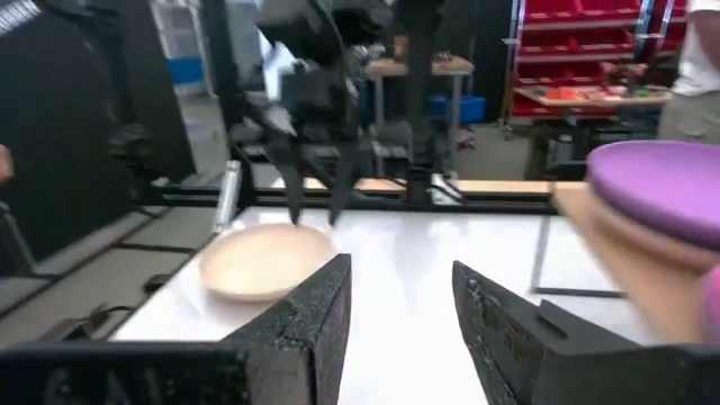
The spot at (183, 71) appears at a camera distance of 3.59 meters.
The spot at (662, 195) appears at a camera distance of 0.27 meters.
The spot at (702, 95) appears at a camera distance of 0.94 meters.
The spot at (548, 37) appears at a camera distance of 3.31 meters.
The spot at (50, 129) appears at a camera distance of 2.09 meters.
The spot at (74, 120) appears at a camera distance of 2.21 meters.
